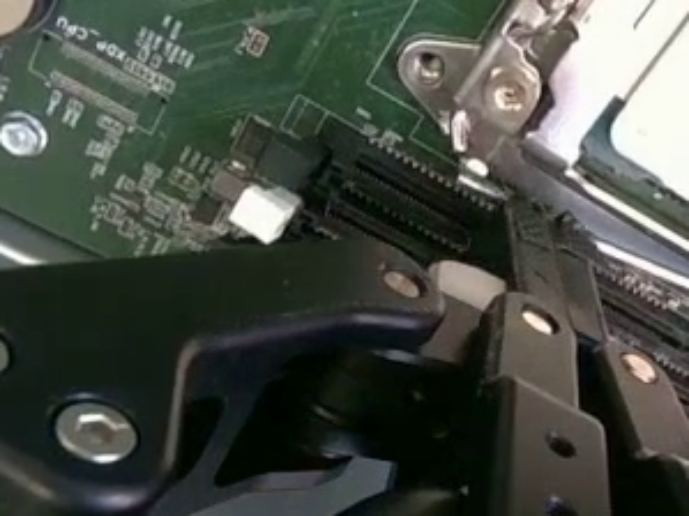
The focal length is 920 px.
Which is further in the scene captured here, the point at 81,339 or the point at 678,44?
the point at 678,44

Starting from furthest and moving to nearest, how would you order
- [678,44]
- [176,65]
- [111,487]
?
1. [176,65]
2. [678,44]
3. [111,487]

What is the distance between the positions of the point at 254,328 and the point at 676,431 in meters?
0.055

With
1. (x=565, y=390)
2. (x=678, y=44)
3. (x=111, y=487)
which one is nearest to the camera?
(x=111, y=487)

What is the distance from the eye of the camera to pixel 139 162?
164 millimetres

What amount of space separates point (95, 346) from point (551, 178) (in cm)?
9.4

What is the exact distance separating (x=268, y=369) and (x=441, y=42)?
71mm

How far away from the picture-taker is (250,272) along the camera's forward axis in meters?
0.100

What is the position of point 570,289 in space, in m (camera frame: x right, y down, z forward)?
(0.033, 0.005, 0.133)

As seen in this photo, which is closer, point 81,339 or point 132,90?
point 81,339

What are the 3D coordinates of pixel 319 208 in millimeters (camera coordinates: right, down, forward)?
(-4, -8, 152)

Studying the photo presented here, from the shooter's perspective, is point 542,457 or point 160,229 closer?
point 542,457

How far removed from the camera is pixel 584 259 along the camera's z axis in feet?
0.479

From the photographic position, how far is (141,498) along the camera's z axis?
0.230 feet

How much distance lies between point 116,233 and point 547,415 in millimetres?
102

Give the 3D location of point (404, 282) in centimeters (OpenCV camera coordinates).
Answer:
(0.8, 0.3, 11.3)

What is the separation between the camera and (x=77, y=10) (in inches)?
5.97

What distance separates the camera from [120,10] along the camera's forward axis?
5.93 inches

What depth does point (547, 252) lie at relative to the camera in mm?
141

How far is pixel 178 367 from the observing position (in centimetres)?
8.3

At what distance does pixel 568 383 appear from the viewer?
105 millimetres

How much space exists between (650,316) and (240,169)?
0.078 m
